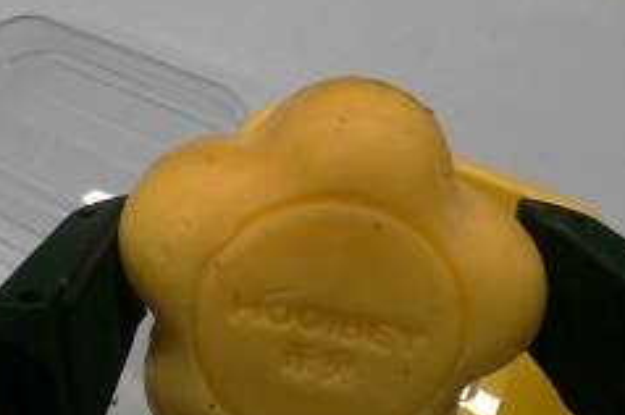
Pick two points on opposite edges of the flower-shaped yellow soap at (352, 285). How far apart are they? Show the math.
Real size ≈ 5.5 cm
Opposite edges: (148, 381), (507, 213)
Size in the image = √((507 − 148)² + (381 − 213)²) = 396 px
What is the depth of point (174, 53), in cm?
27.2
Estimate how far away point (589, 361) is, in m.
0.076
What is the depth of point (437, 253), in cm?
7.0
